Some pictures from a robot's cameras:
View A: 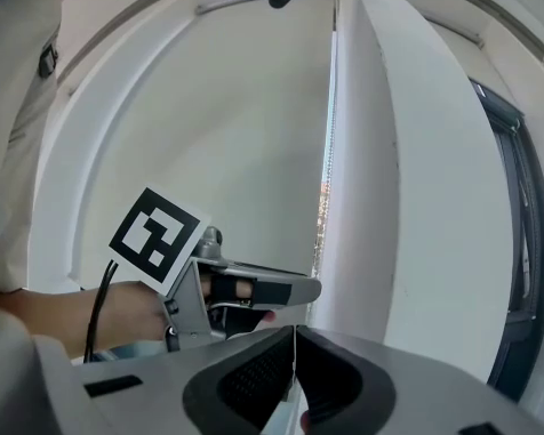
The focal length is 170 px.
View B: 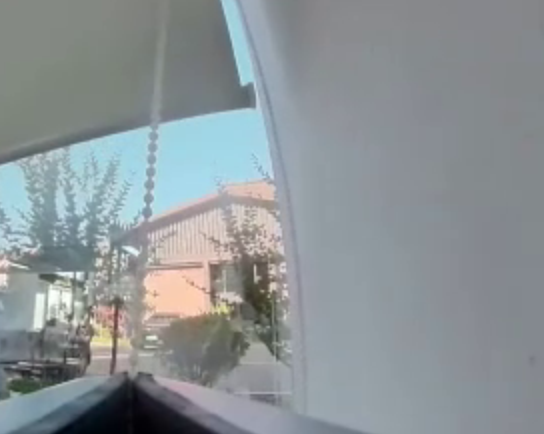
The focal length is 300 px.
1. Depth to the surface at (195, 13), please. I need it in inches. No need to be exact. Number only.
12
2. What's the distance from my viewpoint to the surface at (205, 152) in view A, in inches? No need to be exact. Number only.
14
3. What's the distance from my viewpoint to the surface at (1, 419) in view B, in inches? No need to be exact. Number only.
2
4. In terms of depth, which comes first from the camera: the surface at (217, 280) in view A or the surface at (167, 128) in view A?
surface at (217, 280) in view A
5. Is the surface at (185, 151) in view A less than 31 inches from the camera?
yes
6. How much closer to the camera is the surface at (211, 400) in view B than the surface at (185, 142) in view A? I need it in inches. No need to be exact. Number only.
11
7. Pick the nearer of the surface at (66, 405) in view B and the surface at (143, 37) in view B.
surface at (66, 405) in view B
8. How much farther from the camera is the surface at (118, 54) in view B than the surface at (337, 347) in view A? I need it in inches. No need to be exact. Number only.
9
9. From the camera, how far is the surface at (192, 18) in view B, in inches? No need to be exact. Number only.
12
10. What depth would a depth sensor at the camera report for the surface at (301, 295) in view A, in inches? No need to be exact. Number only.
6
